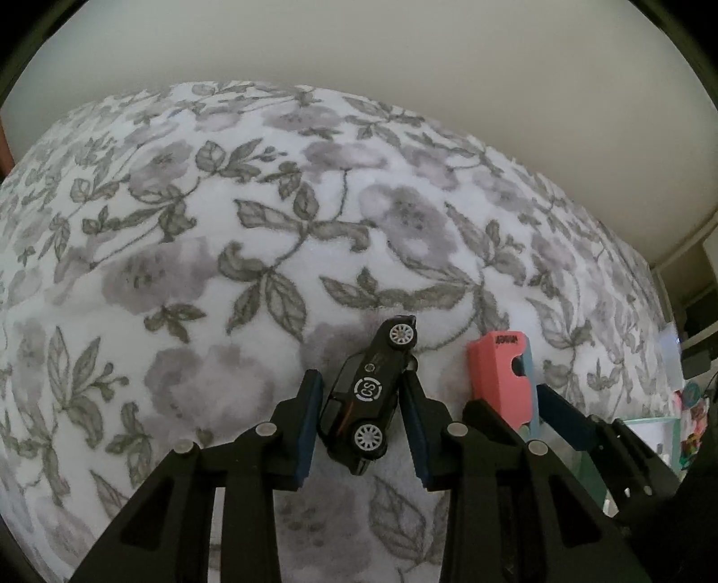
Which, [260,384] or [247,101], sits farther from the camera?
[247,101]

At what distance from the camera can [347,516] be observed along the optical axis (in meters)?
0.102

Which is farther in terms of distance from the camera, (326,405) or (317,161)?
(317,161)

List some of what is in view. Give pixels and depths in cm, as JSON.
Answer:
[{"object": "floral bed", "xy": [225, 269], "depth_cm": 13.7}, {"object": "black toy car", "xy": [373, 395], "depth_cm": 10.4}]

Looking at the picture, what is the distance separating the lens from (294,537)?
92mm

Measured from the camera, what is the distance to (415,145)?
0.231 metres

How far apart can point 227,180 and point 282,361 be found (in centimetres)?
13.6

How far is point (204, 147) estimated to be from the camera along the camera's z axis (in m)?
0.179

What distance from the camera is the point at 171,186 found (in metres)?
0.156

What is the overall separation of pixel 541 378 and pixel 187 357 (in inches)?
8.36

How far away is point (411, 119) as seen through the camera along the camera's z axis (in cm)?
25.6

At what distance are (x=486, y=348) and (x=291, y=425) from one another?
106 millimetres

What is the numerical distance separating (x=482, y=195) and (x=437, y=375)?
0.175 metres

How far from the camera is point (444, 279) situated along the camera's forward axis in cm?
16.6

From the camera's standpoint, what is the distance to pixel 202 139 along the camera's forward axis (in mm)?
184

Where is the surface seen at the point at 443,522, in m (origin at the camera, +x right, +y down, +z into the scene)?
(0.045, 0.112, 0.107)

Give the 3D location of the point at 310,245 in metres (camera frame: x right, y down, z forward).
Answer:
(-0.027, -0.036, 0.155)
